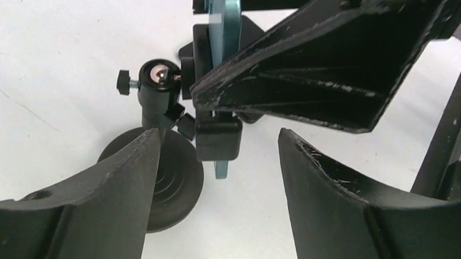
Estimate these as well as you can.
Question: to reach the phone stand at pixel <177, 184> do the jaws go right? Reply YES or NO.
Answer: NO

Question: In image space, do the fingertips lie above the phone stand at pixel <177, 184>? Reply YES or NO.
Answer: YES

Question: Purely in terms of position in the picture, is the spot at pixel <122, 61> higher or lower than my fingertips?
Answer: higher

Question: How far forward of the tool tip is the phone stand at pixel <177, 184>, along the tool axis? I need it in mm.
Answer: 46 millimeters

